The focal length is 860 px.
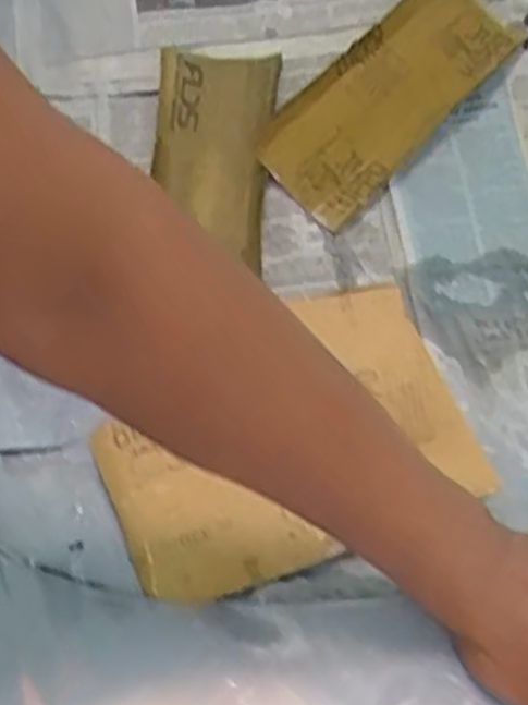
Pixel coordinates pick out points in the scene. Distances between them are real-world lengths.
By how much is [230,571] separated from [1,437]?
0.609ft

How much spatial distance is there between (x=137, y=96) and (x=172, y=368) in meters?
0.38

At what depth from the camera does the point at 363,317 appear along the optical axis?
1.870ft

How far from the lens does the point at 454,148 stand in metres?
0.65

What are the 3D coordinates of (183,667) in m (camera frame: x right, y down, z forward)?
(-0.041, 0.162, 0.440)

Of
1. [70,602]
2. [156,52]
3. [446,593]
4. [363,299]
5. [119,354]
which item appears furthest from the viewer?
[156,52]

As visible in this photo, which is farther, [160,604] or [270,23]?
[270,23]

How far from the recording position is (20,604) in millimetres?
464

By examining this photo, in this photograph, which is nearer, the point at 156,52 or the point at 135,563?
the point at 135,563

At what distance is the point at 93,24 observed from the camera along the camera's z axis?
0.68 meters

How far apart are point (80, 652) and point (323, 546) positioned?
0.488 ft

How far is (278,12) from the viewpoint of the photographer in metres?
0.67

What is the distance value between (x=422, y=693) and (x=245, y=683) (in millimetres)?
89

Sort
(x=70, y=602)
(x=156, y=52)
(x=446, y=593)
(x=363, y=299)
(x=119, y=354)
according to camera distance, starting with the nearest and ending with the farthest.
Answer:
(x=119, y=354) → (x=446, y=593) → (x=70, y=602) → (x=363, y=299) → (x=156, y=52)

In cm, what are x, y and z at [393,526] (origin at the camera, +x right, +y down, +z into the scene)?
(5.9, 7.9, 38.8)

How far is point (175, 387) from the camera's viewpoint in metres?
0.33

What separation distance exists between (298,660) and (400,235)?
11.89 inches

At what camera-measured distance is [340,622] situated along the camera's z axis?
1.490 ft

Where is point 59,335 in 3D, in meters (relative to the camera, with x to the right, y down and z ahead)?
(-0.074, -0.006, 0.318)

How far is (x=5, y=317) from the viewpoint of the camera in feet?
1.03

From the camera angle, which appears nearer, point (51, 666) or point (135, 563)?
point (51, 666)

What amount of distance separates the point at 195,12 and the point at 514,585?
493mm

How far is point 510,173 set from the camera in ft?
2.09
